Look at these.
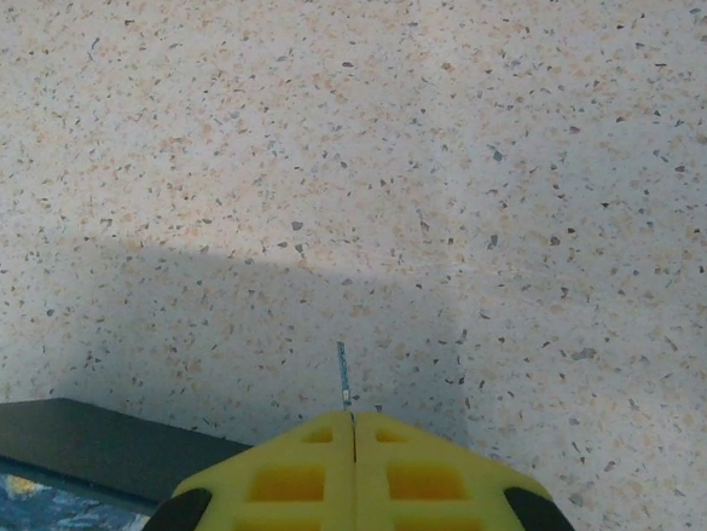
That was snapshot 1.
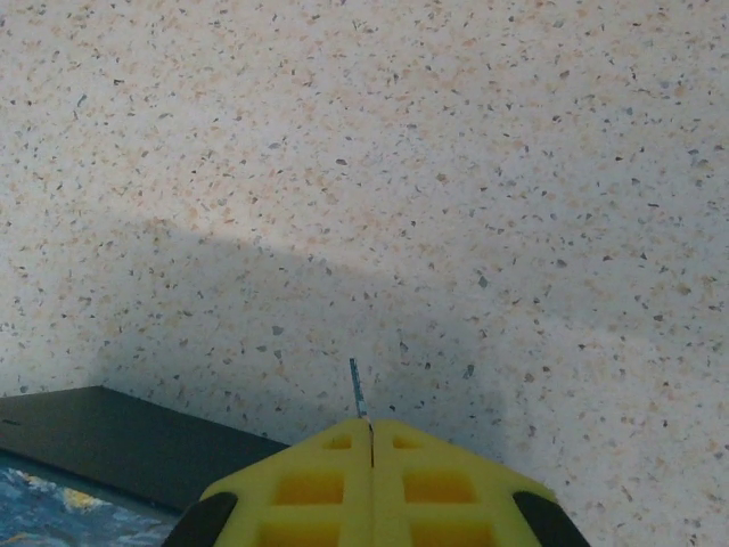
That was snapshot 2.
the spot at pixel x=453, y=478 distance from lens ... 7 cm.
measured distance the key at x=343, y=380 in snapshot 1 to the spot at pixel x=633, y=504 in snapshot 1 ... 10 cm.
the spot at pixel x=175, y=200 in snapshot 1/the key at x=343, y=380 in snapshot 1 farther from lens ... The spot at pixel x=175, y=200 in snapshot 1.
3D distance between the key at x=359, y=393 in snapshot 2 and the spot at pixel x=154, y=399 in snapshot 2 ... 8 cm.
